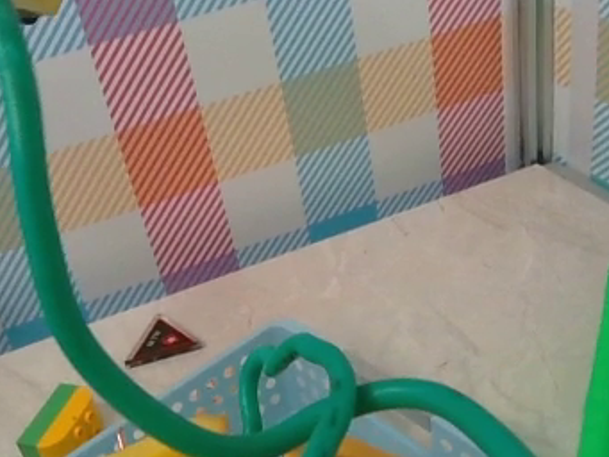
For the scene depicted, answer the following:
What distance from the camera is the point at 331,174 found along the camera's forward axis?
2.588ft

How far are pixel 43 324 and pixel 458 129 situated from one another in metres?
0.51

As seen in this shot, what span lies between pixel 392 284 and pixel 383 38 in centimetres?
26.2

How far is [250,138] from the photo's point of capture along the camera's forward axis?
73.1cm

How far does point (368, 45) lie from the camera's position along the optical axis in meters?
0.73

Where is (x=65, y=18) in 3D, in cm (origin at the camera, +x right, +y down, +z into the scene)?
(-21.5, -18.9, 60.7)

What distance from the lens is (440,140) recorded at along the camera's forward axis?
2.705 feet

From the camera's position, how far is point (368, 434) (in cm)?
48.2

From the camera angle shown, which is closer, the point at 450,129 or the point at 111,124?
the point at 111,124

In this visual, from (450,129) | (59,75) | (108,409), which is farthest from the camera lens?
(450,129)

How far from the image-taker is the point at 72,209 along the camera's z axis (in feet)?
2.27

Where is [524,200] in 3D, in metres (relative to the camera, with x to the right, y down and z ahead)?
(0.229, -0.030, 0.756)

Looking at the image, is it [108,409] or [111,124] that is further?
[111,124]

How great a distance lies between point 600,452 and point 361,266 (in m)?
0.35

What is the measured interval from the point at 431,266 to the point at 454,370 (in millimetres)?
140

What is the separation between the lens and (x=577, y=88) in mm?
777

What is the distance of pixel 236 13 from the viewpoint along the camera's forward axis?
66.5 centimetres
